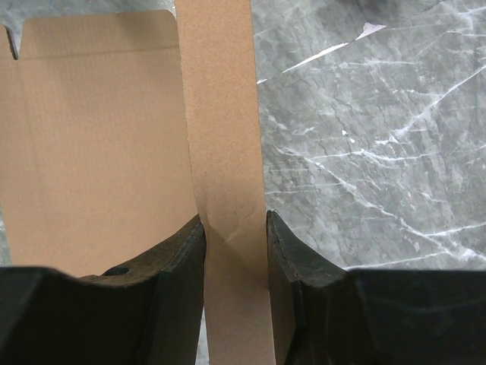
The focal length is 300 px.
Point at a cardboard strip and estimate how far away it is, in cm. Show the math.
Position in the image: (215, 28)
Endpoints: (193, 184), (262, 179)
Size in pixels = sqrt((262 - 193)^2 + (184 - 179)^2) = 69 px
Actual size ≈ 2.8 cm
Distance = focal length * actual size / size in pixels = 300 * 2.8 / 69 = 12.2 cm
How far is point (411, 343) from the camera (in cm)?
2.9
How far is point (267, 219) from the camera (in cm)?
12.9
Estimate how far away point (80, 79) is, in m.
0.232
